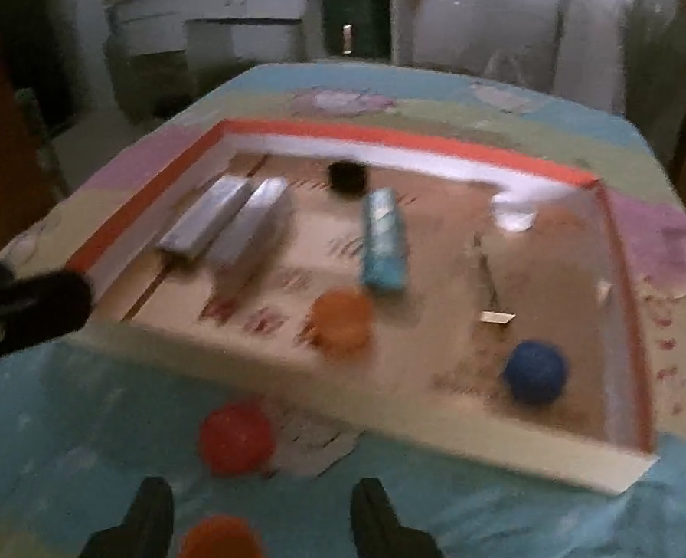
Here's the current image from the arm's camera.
Prompt: quick check: pixel x=402, y=233 or pixel x=383, y=434 closer to cam?
Response: pixel x=383, y=434

Prompt: What depth does the camera see pixel x=360, y=48 at? Measure in millimetres.
Response: 1641 millimetres

Prompt: What's the distance to pixel x=144, y=365 from the camera position? Measure in millimetres.
Response: 215 millimetres

Prompt: Less than 800 millimetres between the lens and pixel x=543, y=49? Return a boolean.
Response: false

Prompt: how far behind pixel x=402, y=492, depth-wise, is pixel x=347, y=334? Measure in millimetres.
Response: 51 millimetres

